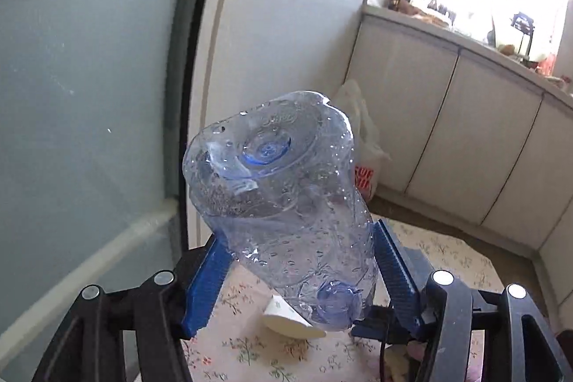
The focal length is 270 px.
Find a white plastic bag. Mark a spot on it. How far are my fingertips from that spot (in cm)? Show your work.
Where the fingertips would meet: pixel (303, 228), depth ≈ 13.1 cm
White plastic bag: pixel (364, 147), depth ≈ 92.6 cm
Ahead = object depth - fingertip depth = 92.6 - 13.1 = 79.5 cm
Right of the fingertips ≈ 21.0 cm
Down from the fingertips ≈ -7.0 cm
Straight-line distance = sqrt(ahead^2 + right^2 + down^2) = sqrt(79.5^2 + 21.0^2 + (-7.0)^2) = 82.5 cm
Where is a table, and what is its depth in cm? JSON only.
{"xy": [265, 359], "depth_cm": 28.1}
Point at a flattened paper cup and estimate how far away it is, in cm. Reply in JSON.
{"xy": [284, 319], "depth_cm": 30.9}
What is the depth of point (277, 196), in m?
0.097
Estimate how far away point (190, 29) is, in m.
0.178
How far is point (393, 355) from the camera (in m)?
0.219
